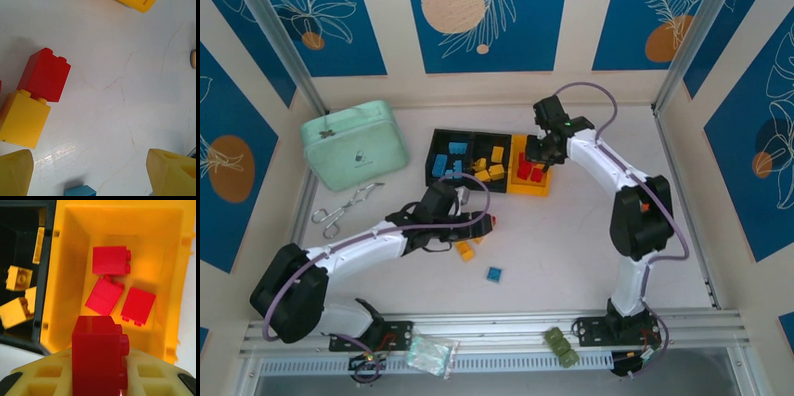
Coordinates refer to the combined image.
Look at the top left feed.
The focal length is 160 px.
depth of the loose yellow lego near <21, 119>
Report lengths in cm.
12.3 centimeters

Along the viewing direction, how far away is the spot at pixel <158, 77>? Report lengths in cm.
32.8 centimeters

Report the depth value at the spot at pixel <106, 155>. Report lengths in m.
0.233 meters

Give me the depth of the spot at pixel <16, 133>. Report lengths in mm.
121 millimeters

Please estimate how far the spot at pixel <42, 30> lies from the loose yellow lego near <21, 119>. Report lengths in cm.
9.8 centimeters

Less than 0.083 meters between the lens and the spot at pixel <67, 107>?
No

